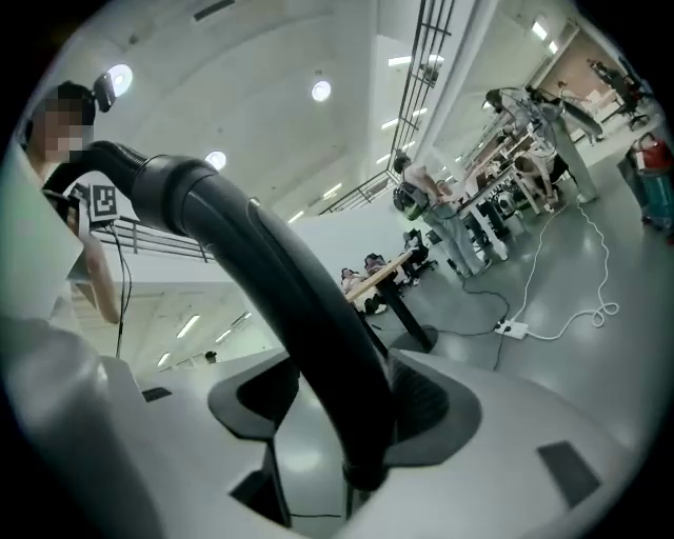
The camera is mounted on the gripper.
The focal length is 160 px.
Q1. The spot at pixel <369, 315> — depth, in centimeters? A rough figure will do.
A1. 333 cm

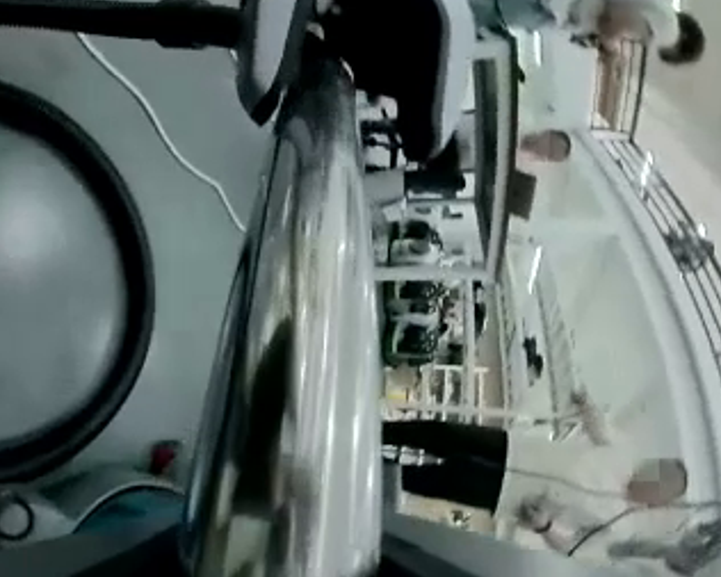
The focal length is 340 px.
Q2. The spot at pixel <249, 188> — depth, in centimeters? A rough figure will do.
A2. 82 cm

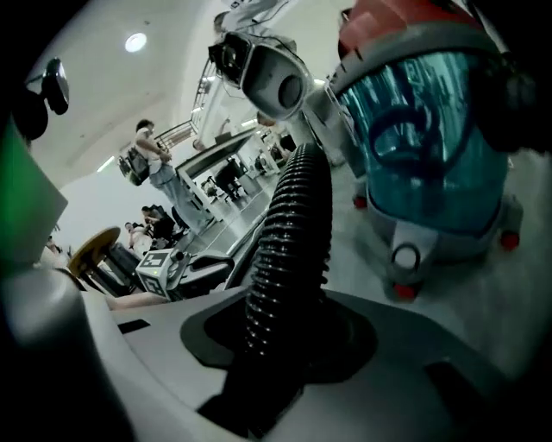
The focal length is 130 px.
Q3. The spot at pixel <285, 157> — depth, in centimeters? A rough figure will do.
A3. 247 cm

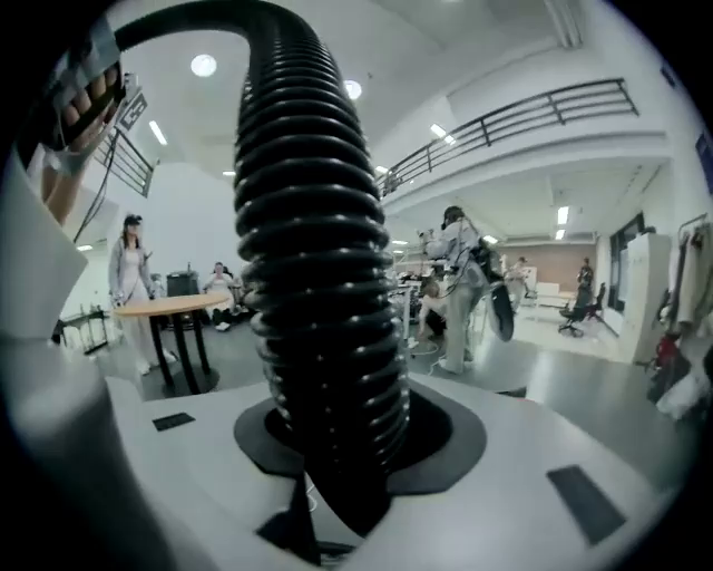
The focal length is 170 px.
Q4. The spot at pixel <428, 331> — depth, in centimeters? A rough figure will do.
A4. 239 cm

